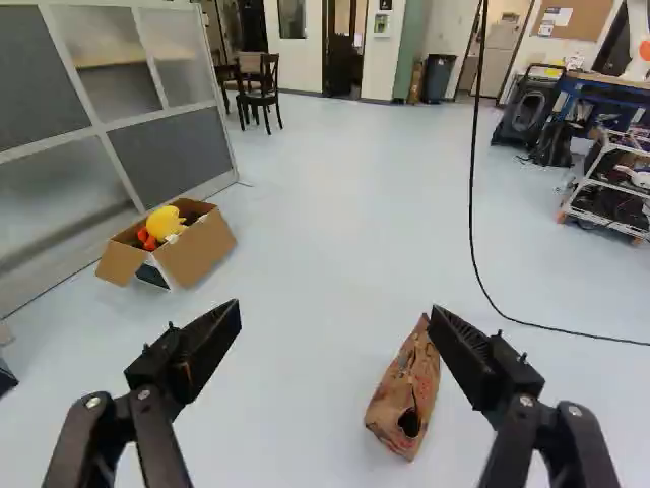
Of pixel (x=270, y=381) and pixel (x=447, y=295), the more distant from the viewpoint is pixel (x=447, y=295).
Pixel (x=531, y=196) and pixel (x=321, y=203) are 7ft apart.
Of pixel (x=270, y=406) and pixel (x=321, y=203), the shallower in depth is pixel (x=270, y=406).
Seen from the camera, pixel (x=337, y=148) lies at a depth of 10ft.
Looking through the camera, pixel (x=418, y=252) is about 5ft away.
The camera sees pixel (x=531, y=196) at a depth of 8ft.
